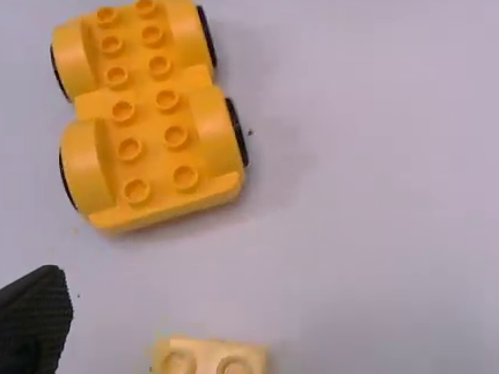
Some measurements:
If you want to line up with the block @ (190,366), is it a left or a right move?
left
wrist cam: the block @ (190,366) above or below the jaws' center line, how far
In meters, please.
0.043 m down
